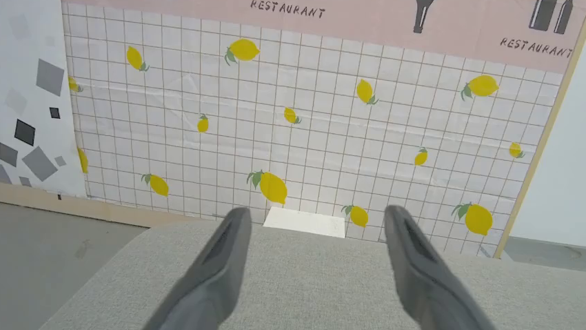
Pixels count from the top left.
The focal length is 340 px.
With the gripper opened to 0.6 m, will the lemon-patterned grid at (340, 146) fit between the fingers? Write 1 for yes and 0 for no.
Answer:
1
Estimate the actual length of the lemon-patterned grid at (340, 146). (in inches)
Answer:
49.8 in.
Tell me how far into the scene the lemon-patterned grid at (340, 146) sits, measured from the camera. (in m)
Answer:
0.925 m.
